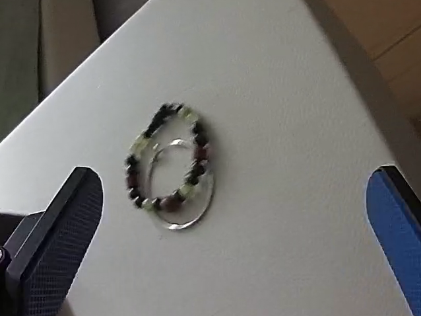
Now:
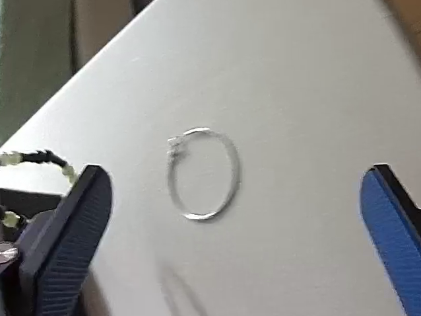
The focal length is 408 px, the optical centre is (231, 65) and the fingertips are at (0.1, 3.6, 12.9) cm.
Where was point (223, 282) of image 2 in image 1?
[199, 289]
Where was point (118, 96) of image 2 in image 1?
[84, 121]
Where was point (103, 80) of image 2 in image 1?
[69, 106]
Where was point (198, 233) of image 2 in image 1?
[176, 243]
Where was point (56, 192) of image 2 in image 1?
[28, 212]
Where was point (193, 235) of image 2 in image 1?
[170, 246]
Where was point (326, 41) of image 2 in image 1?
[281, 63]
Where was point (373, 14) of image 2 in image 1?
[319, 43]
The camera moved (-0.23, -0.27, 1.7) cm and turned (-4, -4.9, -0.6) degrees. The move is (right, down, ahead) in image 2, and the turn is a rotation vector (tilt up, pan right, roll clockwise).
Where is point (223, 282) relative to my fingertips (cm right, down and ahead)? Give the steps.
In image 1: (199, 289)
Lens distortion: too large to triangulate
Depth ≈ 18.6 cm
Right of the camera ≈ -0.4 cm
Down from the camera ≈ 11.0 cm
Offset = (right, down, depth) - fingertips = (-0.4, 11.0, 18.6) - (0.1, 3.6, 12.9) = (-0.5, 7.4, 5.7) cm
Between the fingers? no
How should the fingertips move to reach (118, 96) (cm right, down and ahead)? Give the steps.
In image 1: (84, 121)
Lens distortion: small
With the camera's turn undone = (84, 121) rotated by (4, 4.9, 0.6) degrees = (123, 90)
Parallax in y = 90 - 96 = -6 px, too small to triangulate
Depth ≈ 27.7 cm
Right of the camera ≈ -7.9 cm
Down from the camera ≈ 2.2 cm
Offset = (right, down, depth) - fingertips = (-7.9, 2.2, 27.7) - (0.1, 3.6, 12.9) = (-8.0, -1.4, 14.8) cm
Between the fingers? no
